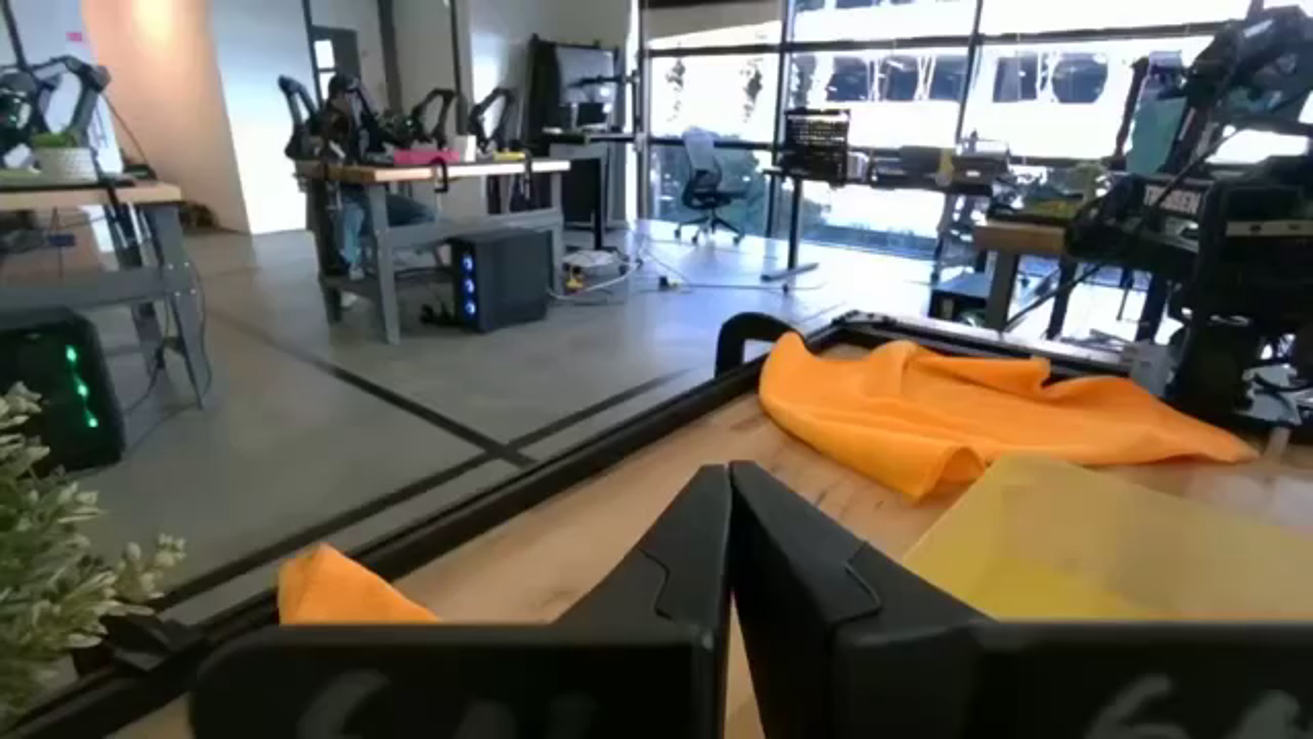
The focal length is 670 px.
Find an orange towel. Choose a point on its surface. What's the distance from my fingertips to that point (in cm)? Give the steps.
Where the fingertips would meet: pixel (724, 492), depth ~ 11.0 cm
Orange towel: pixel (913, 413), depth ~ 58.7 cm
Ahead = object depth - fingertip depth = 58.7 - 11.0 = 47.7 cm
Right of the fingertips ~ 21.2 cm
Down from the fingertips ~ 1.4 cm
Straight-line distance = sqrt(ahead**2 + right**2 + down**2) = sqrt(47.7**2 + 21.2**2 + 1.4**2) = 52.2 cm
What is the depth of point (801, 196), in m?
4.728
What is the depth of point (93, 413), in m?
2.175
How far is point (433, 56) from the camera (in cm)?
441.6
